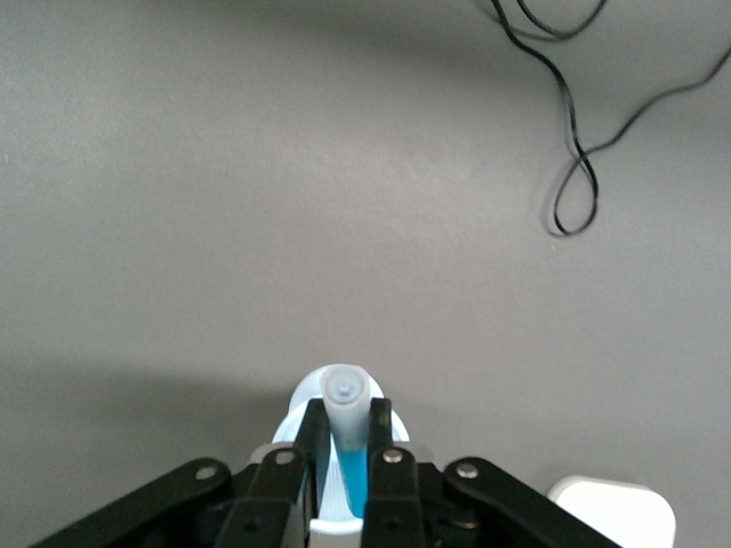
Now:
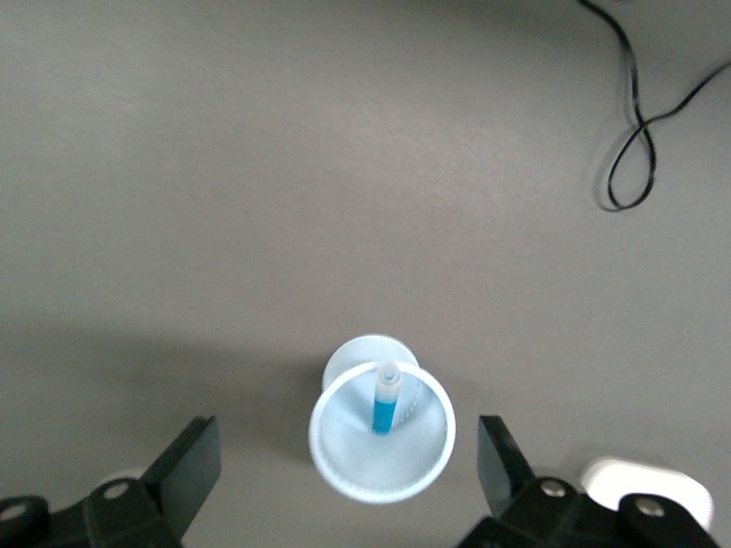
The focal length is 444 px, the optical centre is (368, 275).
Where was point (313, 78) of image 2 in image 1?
[269, 123]
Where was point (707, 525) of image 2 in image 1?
[672, 539]
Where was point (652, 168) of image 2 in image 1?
[595, 195]
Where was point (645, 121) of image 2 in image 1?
[585, 152]
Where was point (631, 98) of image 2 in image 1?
[570, 132]
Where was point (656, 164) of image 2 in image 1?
[598, 192]
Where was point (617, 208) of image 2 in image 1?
[564, 234]
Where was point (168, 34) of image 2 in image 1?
[128, 87]
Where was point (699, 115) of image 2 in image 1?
[634, 145]
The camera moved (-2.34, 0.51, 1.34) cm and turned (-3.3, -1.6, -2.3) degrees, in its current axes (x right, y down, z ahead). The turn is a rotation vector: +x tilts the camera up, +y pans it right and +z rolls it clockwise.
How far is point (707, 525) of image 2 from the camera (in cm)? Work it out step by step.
Same point in image 1: (672, 539)
Lens distortion: small
With the camera's turn undone = (672, 539) rotated by (3.3, 1.6, 2.3) degrees = (670, 522)
Parallax in x = 670 - 707 = -37 px
Pixels from centre = 670 - 368 = 302 px
Depth = (focal length * move right - pixels from centre * move ahead) / parallax = (444 * (-2.34) - 302 * 1.34) / (-37) = (-1038.96 - 404.68) / (-37) = -1443.64 / (-37) = 39.0 cm
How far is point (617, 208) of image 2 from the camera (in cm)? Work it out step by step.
Same point in image 1: (564, 234)
Lens distortion: small
With the camera's turn undone = (564, 234) rotated by (3.3, 1.6, 2.3) degrees = (582, 216)
Parallax in x = 582 - 617 = -35 px
Pixels from centre = 582 - 368 = 214 px
Depth = (focal length * move right - pixels from centre * move ahead) / parallax = (444 * (-2.34) - 214 * 1.34) / (-35) = (-1038.96 - 286.76) / (-35) = -1325.72 / (-35) = 37.9 cm
